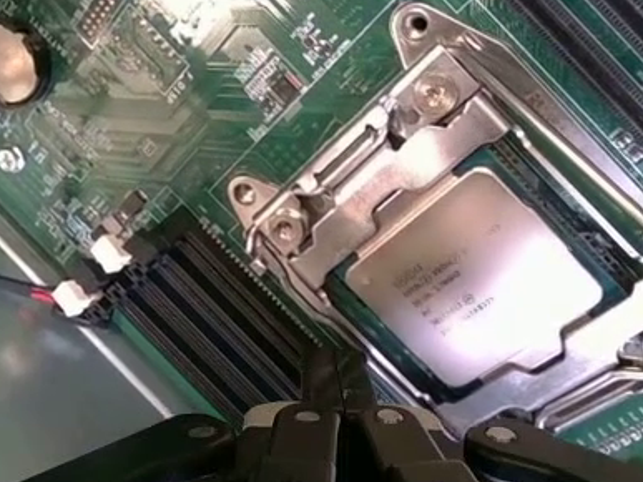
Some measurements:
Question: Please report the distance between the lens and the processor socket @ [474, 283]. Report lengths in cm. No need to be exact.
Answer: About 14 centimeters.

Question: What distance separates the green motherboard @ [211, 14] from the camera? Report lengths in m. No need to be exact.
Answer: About 0.15 meters from the camera.

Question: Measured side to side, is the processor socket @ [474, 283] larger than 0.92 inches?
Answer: Yes

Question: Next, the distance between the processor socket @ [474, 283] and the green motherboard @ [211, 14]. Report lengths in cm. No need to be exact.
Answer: Straight line: 8 centimeters.

